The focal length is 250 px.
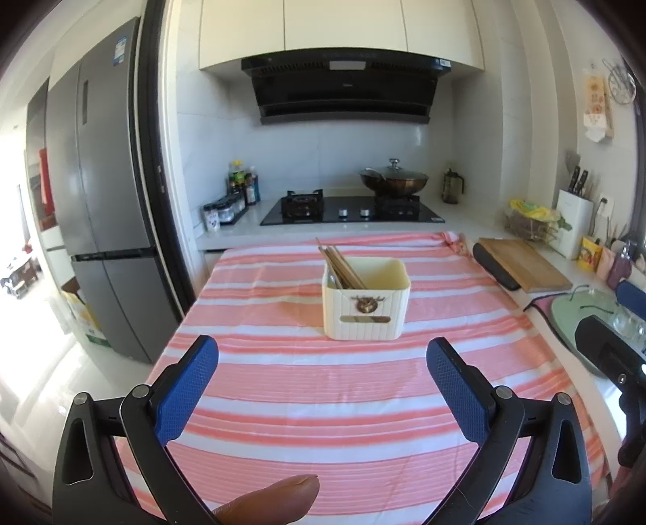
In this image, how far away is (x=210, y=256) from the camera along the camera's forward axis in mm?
927

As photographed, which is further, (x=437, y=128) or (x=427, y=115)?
(x=437, y=128)

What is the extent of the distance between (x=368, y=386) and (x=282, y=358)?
17.0cm

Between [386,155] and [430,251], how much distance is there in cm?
71.0

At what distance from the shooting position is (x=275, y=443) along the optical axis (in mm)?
294

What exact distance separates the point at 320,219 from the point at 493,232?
0.718m

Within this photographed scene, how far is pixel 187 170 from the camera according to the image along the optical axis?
2.619ft

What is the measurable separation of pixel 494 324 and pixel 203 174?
1141mm

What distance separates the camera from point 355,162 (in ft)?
4.186

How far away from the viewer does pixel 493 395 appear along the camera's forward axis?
2.42 inches

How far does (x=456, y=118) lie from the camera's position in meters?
1.057

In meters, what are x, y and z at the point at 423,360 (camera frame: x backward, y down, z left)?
(-0.419, 0.175, -0.193)

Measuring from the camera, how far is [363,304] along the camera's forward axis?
433 mm

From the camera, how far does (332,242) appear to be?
0.844 metres

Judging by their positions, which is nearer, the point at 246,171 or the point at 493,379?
the point at 493,379

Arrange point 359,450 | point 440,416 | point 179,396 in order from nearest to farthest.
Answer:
point 179,396, point 359,450, point 440,416

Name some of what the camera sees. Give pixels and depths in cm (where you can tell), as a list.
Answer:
- grey fridge (101, 202)
- cream utensil holder (365, 301): 42.9 cm
- striped cloth (283, 404): 35.8 cm
- lidded wok (394, 180): 92.3 cm
- gas hob (351, 210): 106.5 cm
- wooden cutting board (523, 265): 54.8 cm

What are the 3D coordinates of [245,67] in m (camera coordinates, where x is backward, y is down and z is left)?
(-0.740, -0.815, 0.306)
